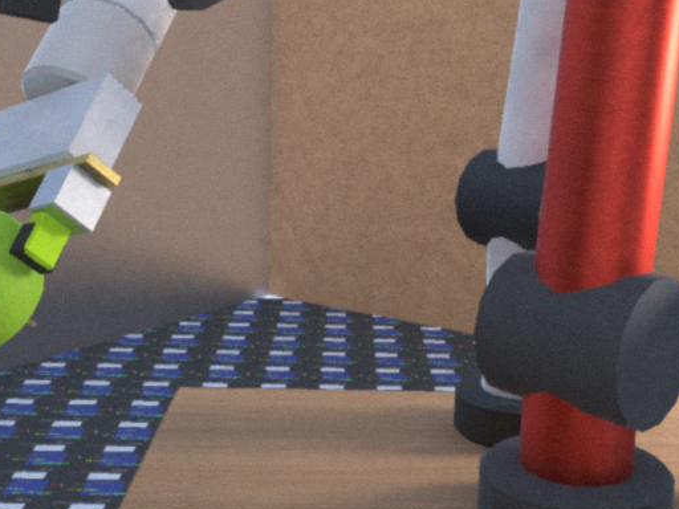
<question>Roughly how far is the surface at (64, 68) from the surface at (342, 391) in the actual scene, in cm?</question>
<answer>43.8</answer>
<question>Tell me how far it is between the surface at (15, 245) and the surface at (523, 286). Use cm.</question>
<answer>29.8</answer>
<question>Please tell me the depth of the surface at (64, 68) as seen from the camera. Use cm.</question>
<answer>57.8</answer>
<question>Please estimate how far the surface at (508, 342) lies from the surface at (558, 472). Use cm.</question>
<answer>8.4</answer>
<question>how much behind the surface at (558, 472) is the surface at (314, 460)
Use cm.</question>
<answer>12.5</answer>
